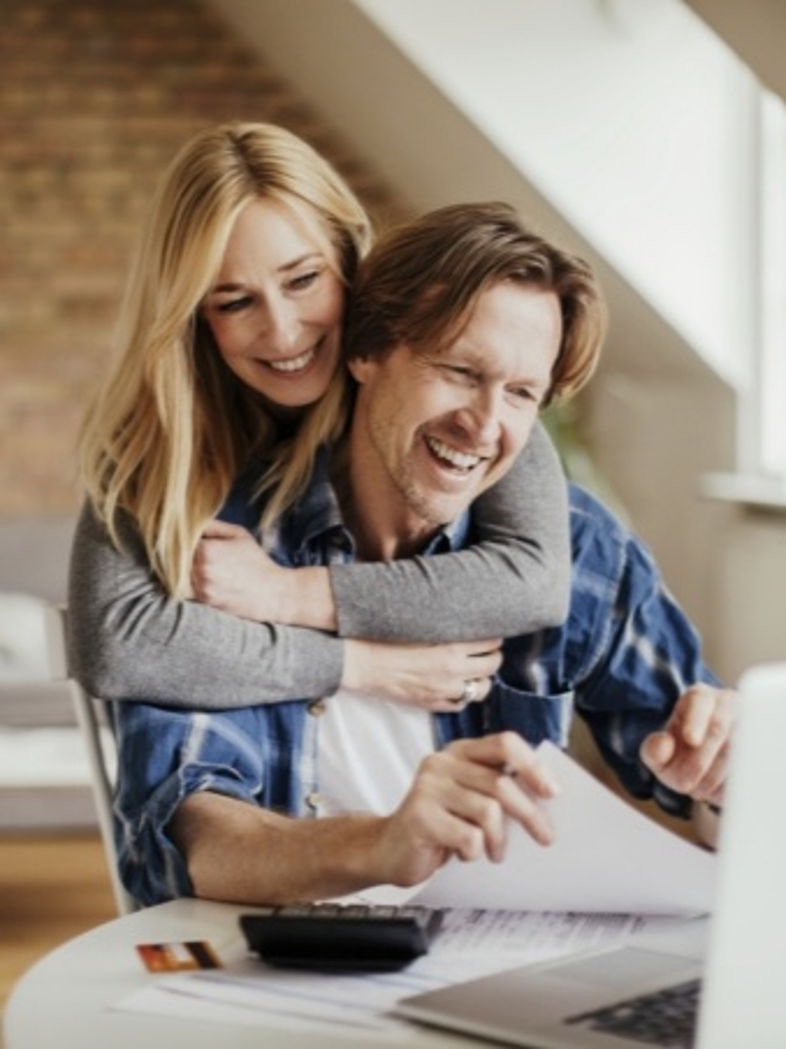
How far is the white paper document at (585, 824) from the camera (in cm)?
198.6
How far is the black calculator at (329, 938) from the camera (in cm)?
186.7
